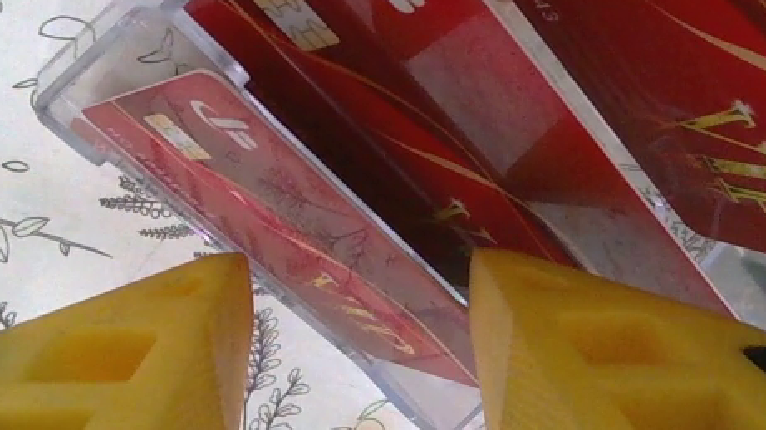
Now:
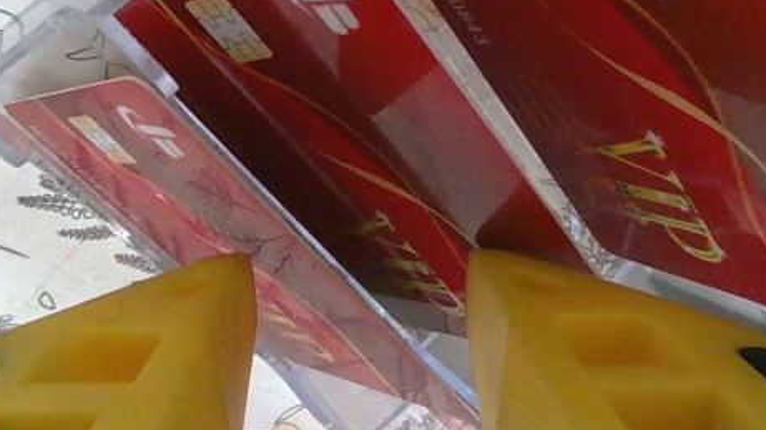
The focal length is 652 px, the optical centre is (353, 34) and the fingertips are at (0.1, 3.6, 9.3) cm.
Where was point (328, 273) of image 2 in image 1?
[406, 265]
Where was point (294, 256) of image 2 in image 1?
[368, 251]
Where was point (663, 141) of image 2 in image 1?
[752, 110]
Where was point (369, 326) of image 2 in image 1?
[450, 317]
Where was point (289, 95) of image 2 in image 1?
[357, 81]
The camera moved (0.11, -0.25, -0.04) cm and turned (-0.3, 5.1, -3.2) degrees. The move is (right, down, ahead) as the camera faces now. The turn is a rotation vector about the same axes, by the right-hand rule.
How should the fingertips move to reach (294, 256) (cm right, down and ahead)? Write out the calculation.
Same point in image 1: (368, 251)
Lens distortion: small
Corrected for the turn = (368, 251) rotated by (0.3, -5.1, 3.2) degrees = (298, 247)
Parallax in y = 247 − 256 = -9 px, too small to triangulate
Estimated depth ≈ 9.5 cm
Right of the camera = (x − centre x) × depth ÷ focal length = (294 − 353) × 9.5 ÷ 652 = -0.9 cm
Down from the camera = (y − centre y) × depth ÷ focal length = (256 − 34) × 9.5 ÷ 652 = 3.2 cm
From the fingertips = (right, down, depth) − fingertips = (-0.9, 3.2, 9.5) − (0.1, 3.6, 9.3) = (-1.0, -0.4, 0.2) cm
Is that point where the fingertips would close? yes
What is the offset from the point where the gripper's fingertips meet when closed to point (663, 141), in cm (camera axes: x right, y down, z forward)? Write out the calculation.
Same point in image 1: (752, 110)
Lens distortion: small
Corrected for the turn = (752, 110) rotated by (0.3, -5.1, 3.2) degrees = (672, 123)
Parallax in y = 123 − 141 = -18 px
Pixels from centre = 123 − 34 = 89 px
Depth = (focal length × move down − pixels from centre × move ahead) ÷ parallax = (652 × (-0.25) − 89 × (-0.04)) ÷ (-18) = (-163 − (-3.56)) ÷ (-18) = -159.44 ÷ (-18) = 8.9 cm
Right of the camera = (x − centre x) × depth ÷ focal length = (663 − 353) × 8.9 ÷ 652 = 4.2 cm
Down from the camera = (y − centre y) × depth ÷ focal length = (141 − 34) × 8.9 ÷ 652 = 1.5 cm
From the fingertips = (right, down, depth) − fingertips = (4.2, 1.5, 8.9) − (0.1, 3.6, 9.3) = (4.1, -2.1, -0.4) cm
Is that point where the fingertips would close? no
